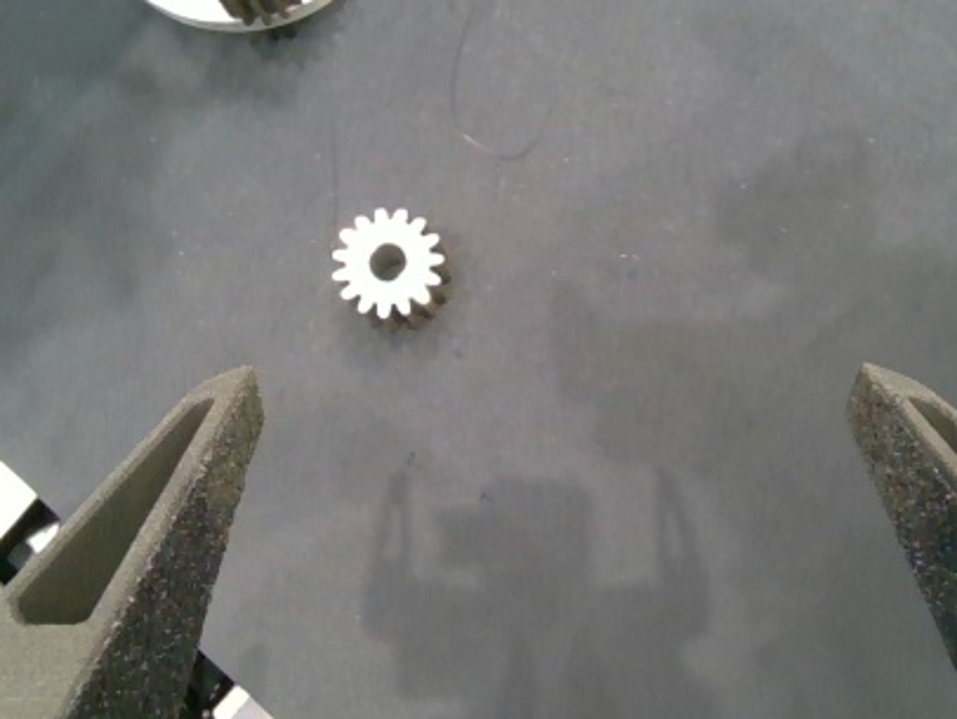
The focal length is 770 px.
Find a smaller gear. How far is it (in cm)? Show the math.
Location: (387, 258)
Edge pixels: (382, 319), (392, 216)
Size in the image = √((392 - 382)² + (319 - 216)²) = 103 px
True size ≈ 3.9 cm
Distance from the camera = focal length · true size / size in the image = 770 · 3.9 / 103 = 29.2 cm
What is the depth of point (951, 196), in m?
0.298
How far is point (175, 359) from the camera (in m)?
0.318
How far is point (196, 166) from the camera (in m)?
0.321
